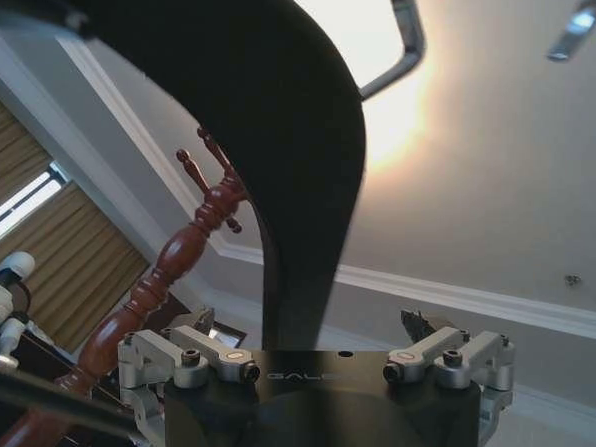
Are the camera and the surface at (417,413) more than 0.054 metres apart? Yes or no? Answer: yes
depth of the surface at (581,251)
[m] Number only. Answer: 2.04
The surface at (42,192) is how far from the camera, in m? Number only. Answer: 4.30
Checking: how far is the surface at (497,172) from my camera right now, in m? Number only. Answer: 1.97
Is the surface at (124,238) at less than 2 metres from the camera? Yes or no? Answer: no
Camera-to-surface at (97,363) range, in m? Number only. Answer: 0.73
